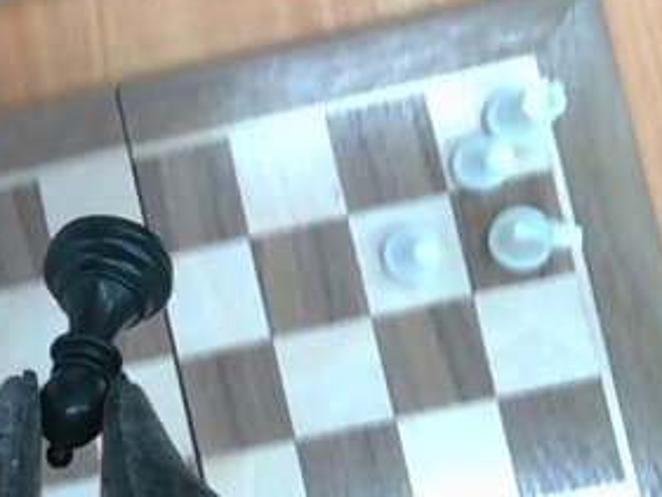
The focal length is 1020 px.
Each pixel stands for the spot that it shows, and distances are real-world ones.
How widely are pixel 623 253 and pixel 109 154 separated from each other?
0.497ft

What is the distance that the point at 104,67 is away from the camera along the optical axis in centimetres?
33.1

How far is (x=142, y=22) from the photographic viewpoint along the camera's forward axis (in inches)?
13.11

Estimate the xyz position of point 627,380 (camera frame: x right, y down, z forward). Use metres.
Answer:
(0.082, 0.038, 0.319)

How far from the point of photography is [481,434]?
0.312 m

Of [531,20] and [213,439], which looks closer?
[213,439]

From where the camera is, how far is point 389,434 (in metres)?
0.308

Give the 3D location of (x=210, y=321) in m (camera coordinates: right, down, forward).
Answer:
(-0.036, 0.022, 0.304)

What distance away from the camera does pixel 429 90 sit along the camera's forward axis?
1.038 ft

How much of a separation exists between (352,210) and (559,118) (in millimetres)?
65

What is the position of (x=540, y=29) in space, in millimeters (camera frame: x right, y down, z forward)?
(58, -64, 322)

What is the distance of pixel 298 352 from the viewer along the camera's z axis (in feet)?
1.005

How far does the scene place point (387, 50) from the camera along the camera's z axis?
316mm

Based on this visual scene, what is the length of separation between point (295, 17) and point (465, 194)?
3.17 inches

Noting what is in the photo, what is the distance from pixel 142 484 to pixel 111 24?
25.8cm

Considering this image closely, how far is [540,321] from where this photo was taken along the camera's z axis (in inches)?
12.46

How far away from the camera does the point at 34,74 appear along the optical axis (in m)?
0.328

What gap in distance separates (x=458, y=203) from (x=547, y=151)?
2.9cm

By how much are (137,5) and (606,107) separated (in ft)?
0.479
